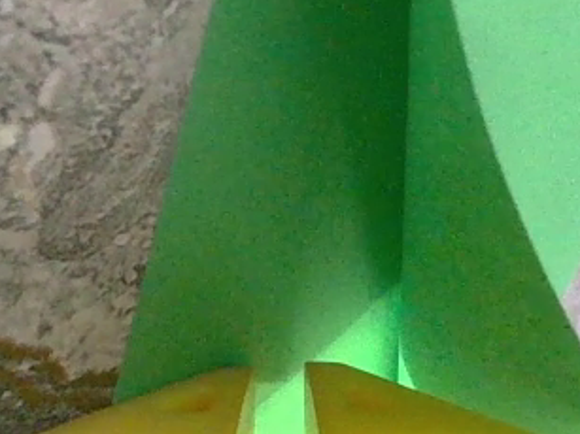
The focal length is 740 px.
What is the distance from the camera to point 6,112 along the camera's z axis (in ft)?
0.173

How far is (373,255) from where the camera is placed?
10.0cm

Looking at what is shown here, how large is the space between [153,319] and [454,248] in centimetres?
4.2

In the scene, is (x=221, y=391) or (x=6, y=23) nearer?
(x=6, y=23)

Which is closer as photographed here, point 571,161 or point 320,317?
point 320,317

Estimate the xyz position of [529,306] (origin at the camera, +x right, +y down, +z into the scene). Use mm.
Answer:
(30, 11, 95)

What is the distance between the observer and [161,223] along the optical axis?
70mm

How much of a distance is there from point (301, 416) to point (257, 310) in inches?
1.10

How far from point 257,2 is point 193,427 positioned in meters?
0.042

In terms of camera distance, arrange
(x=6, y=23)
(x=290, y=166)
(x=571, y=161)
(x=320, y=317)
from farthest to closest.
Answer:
(x=571, y=161), (x=320, y=317), (x=290, y=166), (x=6, y=23)

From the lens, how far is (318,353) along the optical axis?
10.4 cm

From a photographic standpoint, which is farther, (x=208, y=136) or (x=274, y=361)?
(x=274, y=361)

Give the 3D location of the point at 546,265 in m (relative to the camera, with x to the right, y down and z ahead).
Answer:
(0.048, 0.009, 0.143)

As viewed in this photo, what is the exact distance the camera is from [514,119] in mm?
106

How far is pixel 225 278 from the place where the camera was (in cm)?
8.1

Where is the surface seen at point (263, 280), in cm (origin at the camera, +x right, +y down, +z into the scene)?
(-0.3, 0.7, 8.6)

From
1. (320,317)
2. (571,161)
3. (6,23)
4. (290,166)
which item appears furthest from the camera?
(571,161)

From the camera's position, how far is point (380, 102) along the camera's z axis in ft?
0.274

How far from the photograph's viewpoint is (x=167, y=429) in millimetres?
75

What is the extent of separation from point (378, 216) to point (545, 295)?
0.88 inches

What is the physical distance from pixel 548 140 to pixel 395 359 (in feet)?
0.137

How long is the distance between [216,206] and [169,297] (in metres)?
0.011

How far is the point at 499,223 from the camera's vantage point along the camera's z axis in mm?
94
